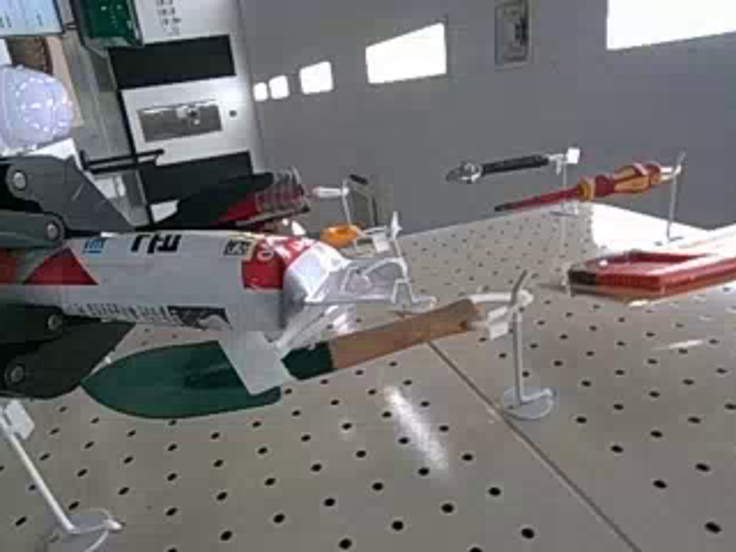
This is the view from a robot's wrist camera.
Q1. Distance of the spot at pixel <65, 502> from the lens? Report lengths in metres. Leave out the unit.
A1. 0.29

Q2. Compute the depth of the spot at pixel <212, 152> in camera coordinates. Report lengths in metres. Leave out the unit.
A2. 8.10

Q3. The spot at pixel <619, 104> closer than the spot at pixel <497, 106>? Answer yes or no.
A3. yes

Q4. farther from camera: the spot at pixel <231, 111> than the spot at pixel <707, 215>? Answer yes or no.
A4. yes

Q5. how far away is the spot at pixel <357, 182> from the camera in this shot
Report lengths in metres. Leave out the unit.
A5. 4.53

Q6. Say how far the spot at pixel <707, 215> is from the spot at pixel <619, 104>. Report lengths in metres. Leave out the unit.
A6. 0.47

